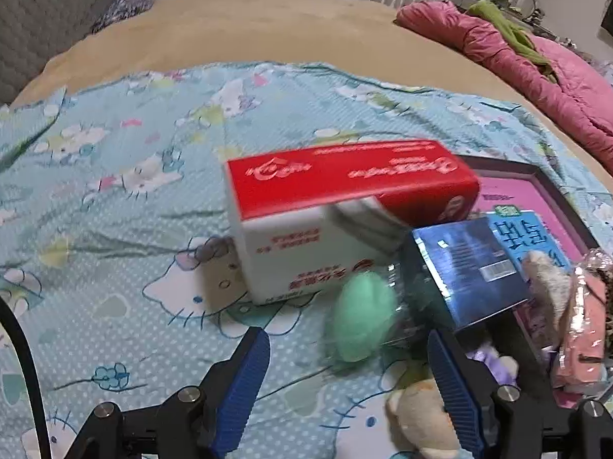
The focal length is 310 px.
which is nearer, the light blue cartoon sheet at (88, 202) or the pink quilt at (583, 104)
The light blue cartoon sheet is the nearer one.
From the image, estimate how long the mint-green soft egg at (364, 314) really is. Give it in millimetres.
It comes to about 58 millimetres.
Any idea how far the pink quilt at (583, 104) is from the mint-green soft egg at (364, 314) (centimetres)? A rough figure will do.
~99 centimetres
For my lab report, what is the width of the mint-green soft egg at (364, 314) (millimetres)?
I'd say 38 millimetres.
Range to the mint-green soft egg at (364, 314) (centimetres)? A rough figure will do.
19 centimetres or so.
